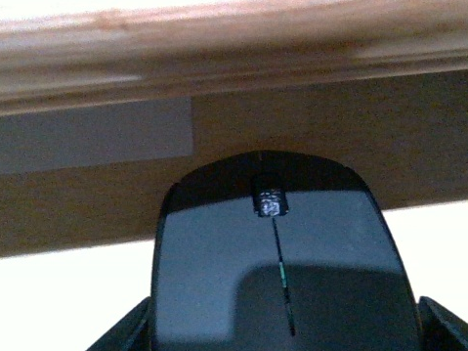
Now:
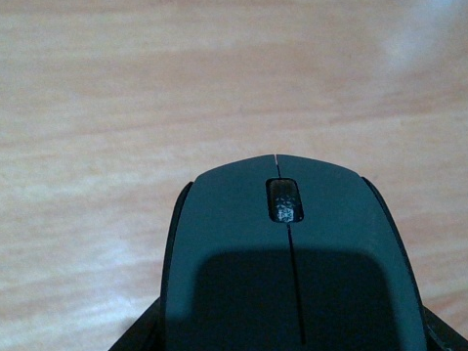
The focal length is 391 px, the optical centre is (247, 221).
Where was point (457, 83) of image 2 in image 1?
out of view
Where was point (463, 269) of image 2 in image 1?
out of view
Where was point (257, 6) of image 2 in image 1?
out of view
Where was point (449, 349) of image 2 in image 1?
on the gripper
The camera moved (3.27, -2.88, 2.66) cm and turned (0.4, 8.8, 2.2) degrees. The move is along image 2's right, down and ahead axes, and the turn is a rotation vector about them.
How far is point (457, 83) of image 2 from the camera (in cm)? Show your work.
Same point in image 1: out of view, so can't triangulate
Estimated depth: about 16.4 cm
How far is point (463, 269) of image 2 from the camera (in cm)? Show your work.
Same point in image 1: out of view, so can't triangulate
Estimated depth: about 12.8 cm
